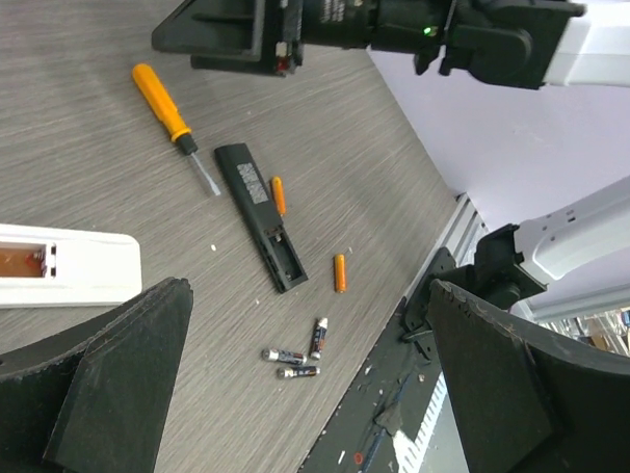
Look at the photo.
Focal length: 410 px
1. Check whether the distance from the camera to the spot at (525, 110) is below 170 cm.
Yes
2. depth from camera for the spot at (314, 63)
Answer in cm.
It's roughly 58.4 cm from the lens.
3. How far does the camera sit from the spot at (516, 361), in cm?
It's about 8.5 cm away.
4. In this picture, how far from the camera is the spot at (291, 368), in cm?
Looks like 36.0 cm.
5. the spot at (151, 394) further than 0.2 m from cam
No
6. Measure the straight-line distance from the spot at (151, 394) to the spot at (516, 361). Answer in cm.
It's about 9.3 cm.
